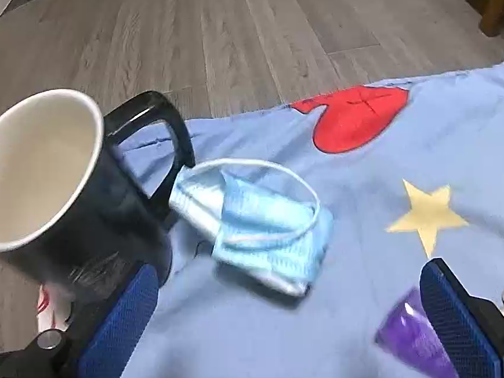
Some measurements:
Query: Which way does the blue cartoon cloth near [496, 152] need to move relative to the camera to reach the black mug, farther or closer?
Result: closer
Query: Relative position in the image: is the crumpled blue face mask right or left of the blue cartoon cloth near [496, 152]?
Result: left
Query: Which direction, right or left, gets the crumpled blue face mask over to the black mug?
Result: left
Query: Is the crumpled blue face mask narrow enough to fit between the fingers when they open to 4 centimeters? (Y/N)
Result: N
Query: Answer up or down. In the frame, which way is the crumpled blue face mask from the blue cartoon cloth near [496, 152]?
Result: down
